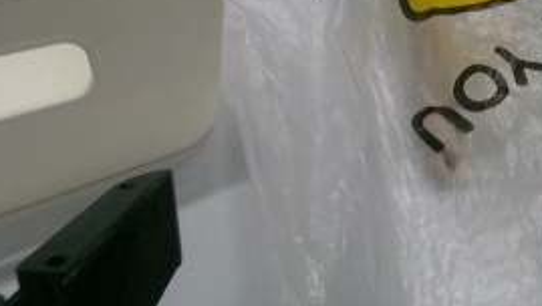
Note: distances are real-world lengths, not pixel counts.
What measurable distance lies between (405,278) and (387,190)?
0.046 meters

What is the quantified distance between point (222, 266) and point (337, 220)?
0.175 ft

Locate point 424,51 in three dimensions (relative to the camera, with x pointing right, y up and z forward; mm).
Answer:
(90, 60, 250)

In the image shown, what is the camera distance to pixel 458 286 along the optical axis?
17.2 centimetres

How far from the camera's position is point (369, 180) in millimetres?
209

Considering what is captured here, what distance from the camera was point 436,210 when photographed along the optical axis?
198 mm

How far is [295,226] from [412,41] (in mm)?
145

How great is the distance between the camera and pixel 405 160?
0.218 meters

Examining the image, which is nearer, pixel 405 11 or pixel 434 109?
pixel 434 109

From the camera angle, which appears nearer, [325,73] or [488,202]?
[488,202]

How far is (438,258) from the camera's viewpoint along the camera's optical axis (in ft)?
0.592

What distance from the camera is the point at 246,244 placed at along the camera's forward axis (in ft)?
0.601

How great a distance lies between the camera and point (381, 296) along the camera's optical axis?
16.8 centimetres

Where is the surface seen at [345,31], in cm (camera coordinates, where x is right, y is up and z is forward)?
(5.1, 8.2, 29.2)

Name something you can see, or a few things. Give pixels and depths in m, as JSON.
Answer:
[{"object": "tub", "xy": [43, 73], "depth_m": 0.244}]

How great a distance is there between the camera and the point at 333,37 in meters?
0.287

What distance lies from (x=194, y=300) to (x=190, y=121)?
2.99 inches

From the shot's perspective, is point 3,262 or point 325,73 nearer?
point 3,262
